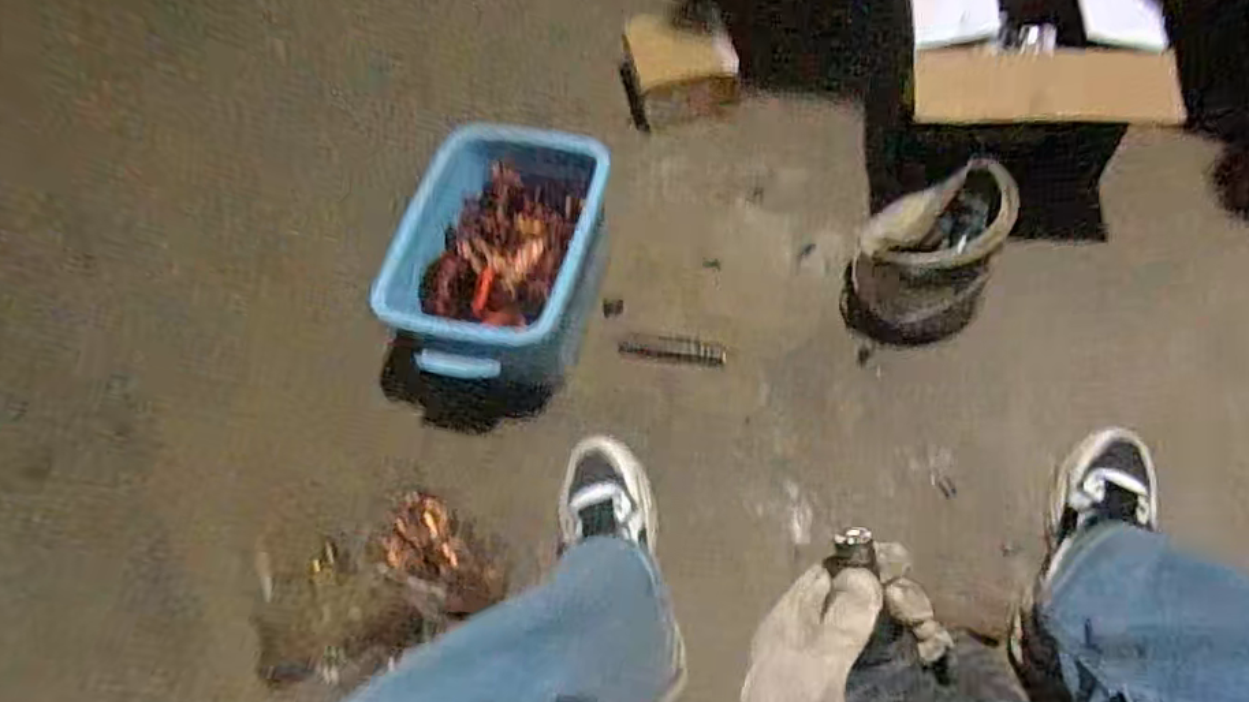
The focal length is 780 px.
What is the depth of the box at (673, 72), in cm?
107.0
